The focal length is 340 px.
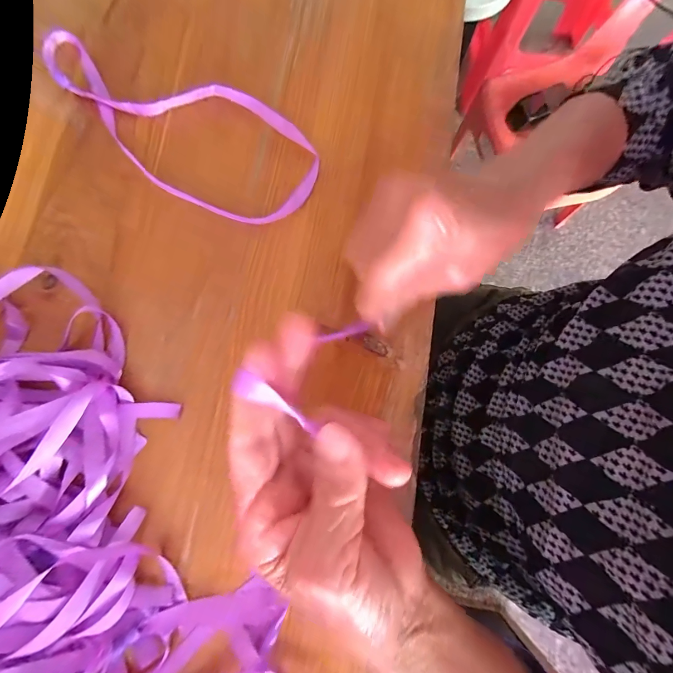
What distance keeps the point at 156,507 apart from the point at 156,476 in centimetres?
1.8

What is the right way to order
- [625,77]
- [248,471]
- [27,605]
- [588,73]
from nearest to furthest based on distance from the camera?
[248,471]
[27,605]
[625,77]
[588,73]

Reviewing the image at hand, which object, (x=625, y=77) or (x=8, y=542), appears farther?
(x=625, y=77)

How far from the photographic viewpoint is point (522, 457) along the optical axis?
23.9 centimetres

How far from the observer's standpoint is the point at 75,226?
245 mm

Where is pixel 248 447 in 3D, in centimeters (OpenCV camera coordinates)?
(-3.7, 4.6, 14.0)

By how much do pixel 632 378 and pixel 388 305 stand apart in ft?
0.471

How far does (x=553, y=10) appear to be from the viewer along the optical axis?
1.026 m

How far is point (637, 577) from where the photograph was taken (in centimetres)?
16.3

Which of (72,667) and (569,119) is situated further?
(569,119)

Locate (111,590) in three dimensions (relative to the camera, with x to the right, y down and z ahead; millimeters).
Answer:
(-127, 144, 190)

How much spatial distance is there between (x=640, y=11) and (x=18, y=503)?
1199 mm

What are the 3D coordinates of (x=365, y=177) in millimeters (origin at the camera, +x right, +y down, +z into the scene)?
(25, -137, 290)

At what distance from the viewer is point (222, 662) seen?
0.633 feet

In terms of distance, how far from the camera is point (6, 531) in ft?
0.611

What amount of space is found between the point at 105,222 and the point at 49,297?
6.6 cm

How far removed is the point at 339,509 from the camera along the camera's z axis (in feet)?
0.439

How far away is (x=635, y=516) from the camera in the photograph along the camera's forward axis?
0.563 feet

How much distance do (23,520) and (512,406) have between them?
0.323m

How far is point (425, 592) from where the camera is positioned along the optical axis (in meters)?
0.162

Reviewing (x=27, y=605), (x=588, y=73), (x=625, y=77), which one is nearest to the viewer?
(x=27, y=605)

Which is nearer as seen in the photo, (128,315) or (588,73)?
(128,315)

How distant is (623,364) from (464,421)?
0.433 feet
